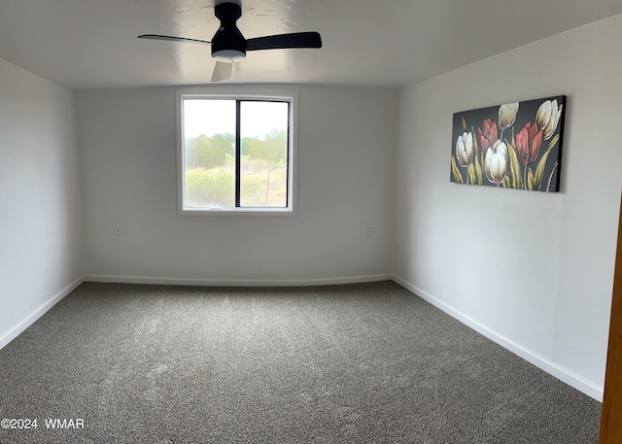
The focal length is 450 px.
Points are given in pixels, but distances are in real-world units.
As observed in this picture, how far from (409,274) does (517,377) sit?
203 centimetres

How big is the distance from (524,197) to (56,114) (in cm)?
425

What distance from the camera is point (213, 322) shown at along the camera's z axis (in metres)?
3.88

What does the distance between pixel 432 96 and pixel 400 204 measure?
4.12ft

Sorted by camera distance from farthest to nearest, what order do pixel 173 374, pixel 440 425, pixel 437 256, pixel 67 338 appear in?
pixel 437 256, pixel 67 338, pixel 173 374, pixel 440 425

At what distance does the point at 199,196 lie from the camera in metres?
5.01

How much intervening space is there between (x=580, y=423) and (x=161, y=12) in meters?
3.19

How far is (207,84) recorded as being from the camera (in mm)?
4734

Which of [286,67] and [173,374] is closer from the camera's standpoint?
[173,374]

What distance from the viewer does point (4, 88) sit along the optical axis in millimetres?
3389

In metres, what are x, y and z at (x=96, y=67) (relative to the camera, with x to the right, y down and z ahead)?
(-1.78, -1.29, 3.72)

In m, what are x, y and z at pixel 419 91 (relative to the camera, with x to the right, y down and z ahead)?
(1.11, -1.33, 4.55)

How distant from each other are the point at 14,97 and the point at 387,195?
367 cm

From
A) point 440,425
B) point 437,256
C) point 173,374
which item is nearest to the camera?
point 440,425

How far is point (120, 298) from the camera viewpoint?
14.6 feet

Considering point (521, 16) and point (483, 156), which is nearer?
point (521, 16)

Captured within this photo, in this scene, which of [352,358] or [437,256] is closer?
[352,358]

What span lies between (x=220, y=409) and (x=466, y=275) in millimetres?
2396

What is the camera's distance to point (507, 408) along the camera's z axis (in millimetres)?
2545

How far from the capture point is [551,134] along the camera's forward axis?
9.55ft

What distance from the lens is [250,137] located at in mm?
4965

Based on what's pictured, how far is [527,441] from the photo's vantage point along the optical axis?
7.37 feet

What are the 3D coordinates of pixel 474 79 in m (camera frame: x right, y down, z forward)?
(1.34, -1.17, 3.66)
